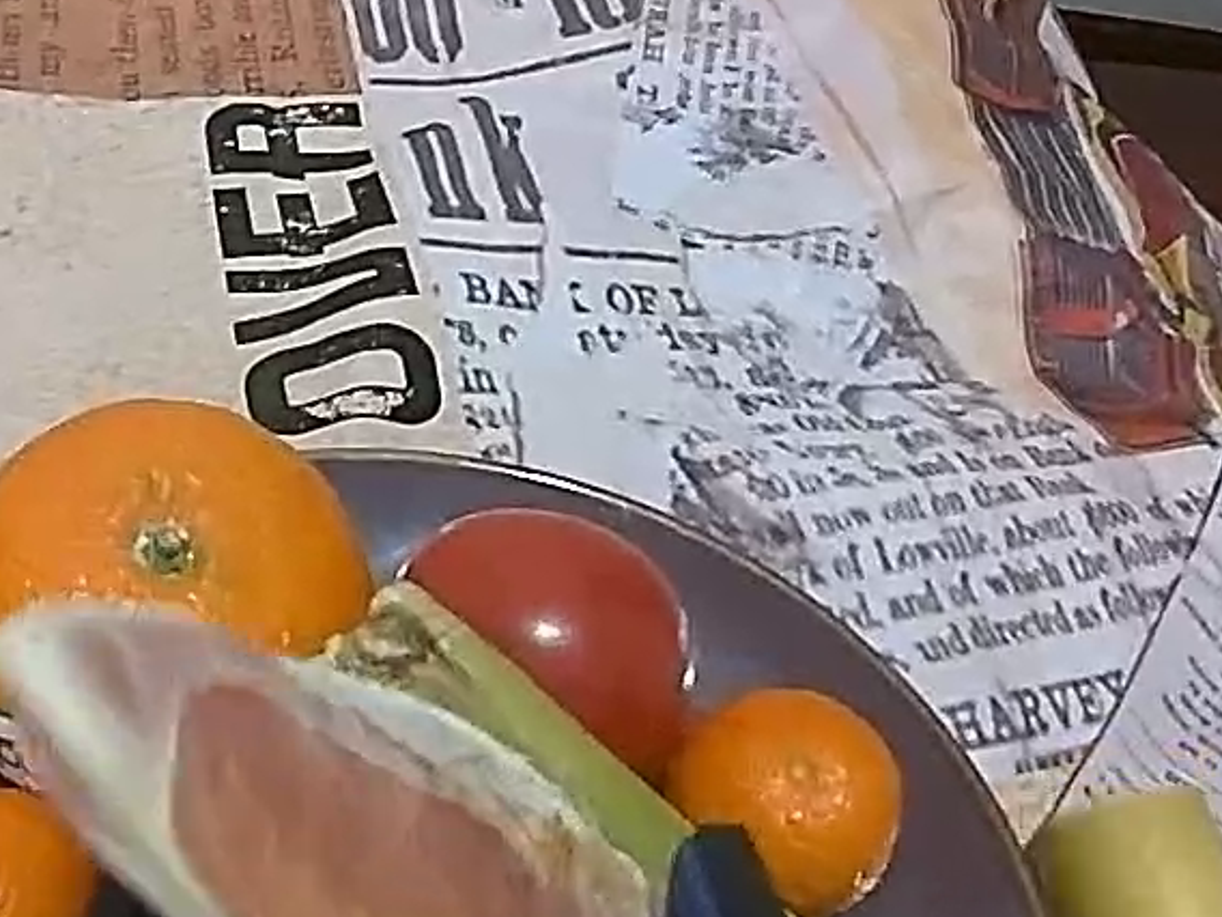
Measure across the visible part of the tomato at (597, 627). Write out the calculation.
Physical span ≈ 4.1 cm
Edge pixels: (467, 516), (685, 702)
Span in the image = √((685 - 467)² + (702 - 516)²) = 287 px
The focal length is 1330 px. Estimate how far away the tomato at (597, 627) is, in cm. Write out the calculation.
Depth = focal length · physical span / span in the image = 1330 · 4.1 / 287 = 19.0 cm
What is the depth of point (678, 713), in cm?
18.7
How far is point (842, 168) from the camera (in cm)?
33.0
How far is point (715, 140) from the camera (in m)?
0.340
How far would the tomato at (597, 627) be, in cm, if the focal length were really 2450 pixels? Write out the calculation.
Depth = focal length · physical span / span in the image = 2450 · 4.1 / 287 = 35.0 cm
